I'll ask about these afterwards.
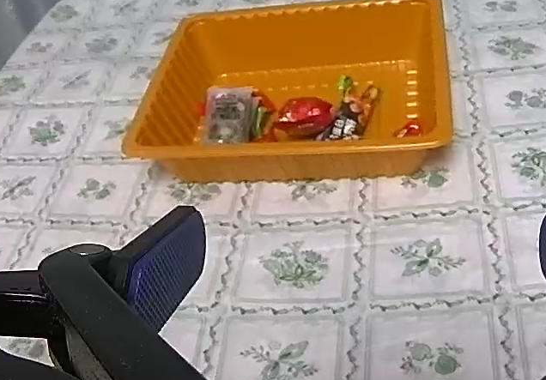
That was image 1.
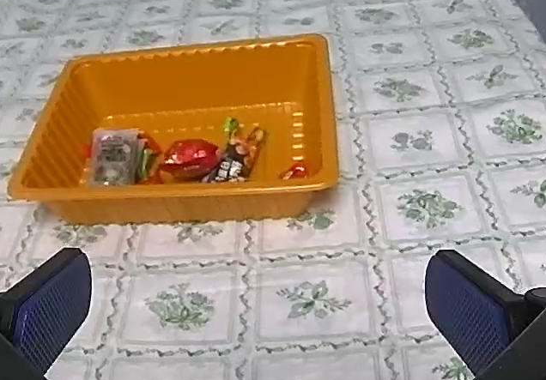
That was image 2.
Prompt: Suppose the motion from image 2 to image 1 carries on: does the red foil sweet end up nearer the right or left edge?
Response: Right.

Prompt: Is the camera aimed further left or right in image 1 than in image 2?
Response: Left.

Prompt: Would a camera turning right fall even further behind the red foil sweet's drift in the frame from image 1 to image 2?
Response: Yes.

